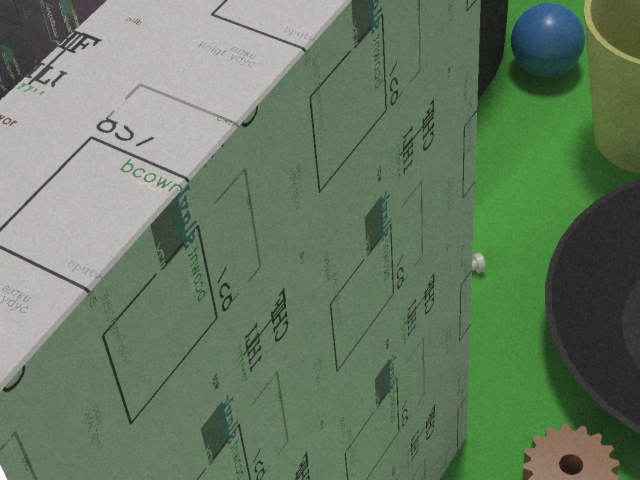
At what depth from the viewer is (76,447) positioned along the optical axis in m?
0.294

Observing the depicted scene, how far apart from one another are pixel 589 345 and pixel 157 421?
322 mm

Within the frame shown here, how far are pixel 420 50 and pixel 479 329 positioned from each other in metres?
0.273

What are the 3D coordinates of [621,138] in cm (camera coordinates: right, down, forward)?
(15.1, -5.1, 67.2)

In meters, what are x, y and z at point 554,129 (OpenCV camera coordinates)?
(0.125, -0.059, 0.713)

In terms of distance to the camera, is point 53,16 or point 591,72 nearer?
point 53,16

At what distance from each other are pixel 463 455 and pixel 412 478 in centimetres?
5.3

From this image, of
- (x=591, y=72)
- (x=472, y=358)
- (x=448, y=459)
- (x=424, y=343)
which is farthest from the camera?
(x=591, y=72)

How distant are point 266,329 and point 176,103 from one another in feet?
0.255

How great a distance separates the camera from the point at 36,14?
606 millimetres

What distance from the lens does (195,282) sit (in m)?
0.314

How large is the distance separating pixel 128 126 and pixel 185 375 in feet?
0.210

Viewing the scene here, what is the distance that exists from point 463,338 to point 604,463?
0.278 ft

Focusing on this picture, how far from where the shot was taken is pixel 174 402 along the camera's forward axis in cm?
32.8

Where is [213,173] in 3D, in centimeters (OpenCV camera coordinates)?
(-2.4, -1.5, 30.2)

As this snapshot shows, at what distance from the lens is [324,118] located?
0.341 metres

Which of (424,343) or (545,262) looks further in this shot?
(545,262)

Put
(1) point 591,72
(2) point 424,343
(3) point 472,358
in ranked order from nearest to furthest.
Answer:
(2) point 424,343
(3) point 472,358
(1) point 591,72

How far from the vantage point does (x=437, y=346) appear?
1.649ft

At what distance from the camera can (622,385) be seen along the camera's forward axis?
1.940 ft

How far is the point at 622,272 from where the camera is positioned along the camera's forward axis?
638 millimetres

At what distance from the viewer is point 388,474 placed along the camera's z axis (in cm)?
51.0

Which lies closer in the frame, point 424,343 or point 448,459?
point 424,343
